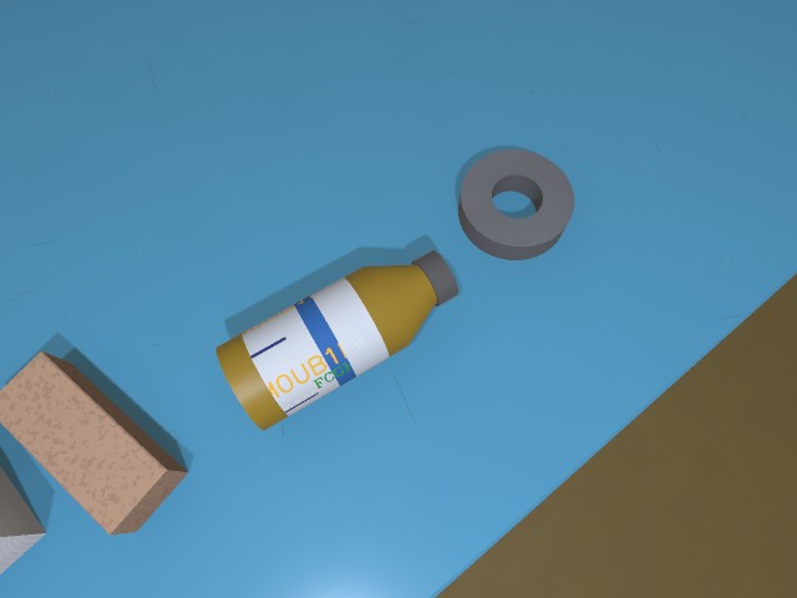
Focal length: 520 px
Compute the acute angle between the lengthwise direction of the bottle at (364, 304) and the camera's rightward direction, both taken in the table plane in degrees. 31
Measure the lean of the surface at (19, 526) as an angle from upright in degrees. 0
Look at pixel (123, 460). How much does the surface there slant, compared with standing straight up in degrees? 90
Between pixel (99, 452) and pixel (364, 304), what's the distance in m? 0.156
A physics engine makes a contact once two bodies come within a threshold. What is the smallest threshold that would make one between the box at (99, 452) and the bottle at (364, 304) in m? 0.050
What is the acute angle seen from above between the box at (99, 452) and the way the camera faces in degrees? 49
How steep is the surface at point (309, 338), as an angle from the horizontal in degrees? 7
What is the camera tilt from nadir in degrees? 21
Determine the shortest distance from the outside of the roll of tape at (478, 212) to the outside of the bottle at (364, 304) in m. 0.035
